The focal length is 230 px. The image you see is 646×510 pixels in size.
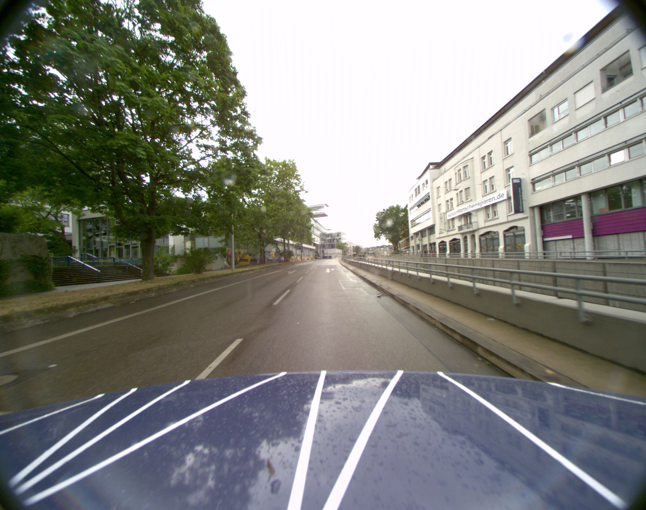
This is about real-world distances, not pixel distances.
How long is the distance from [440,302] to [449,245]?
1569 inches

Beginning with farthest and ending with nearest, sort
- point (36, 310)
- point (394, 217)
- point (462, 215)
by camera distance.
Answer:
point (394, 217)
point (462, 215)
point (36, 310)

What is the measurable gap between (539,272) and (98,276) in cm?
3020

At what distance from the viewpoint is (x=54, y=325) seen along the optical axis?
6272 mm

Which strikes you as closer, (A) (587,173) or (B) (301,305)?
(B) (301,305)

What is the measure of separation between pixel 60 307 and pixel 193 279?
25.2ft

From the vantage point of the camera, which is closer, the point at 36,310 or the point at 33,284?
the point at 36,310

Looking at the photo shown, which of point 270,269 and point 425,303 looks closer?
point 425,303

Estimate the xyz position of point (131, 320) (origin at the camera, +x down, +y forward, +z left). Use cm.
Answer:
(181, 651, 553)

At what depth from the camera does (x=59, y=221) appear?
3349cm

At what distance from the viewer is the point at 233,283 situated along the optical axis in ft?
49.2

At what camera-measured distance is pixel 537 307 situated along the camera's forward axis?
11.5 ft

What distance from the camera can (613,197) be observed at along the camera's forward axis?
72.6 feet

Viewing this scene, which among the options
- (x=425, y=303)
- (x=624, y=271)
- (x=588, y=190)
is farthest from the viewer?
(x=588, y=190)

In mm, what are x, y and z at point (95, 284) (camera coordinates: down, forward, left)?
(2135, 17780, 17929)

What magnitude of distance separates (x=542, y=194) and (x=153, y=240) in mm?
34165

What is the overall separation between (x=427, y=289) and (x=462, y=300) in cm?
193

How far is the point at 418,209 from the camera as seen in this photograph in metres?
54.2

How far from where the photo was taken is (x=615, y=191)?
19863 millimetres

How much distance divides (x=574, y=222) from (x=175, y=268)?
132 ft

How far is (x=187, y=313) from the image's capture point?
716 centimetres

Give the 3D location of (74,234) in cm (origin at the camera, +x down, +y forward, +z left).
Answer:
(-423, 4147, 4569)

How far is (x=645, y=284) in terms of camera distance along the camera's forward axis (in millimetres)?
7946
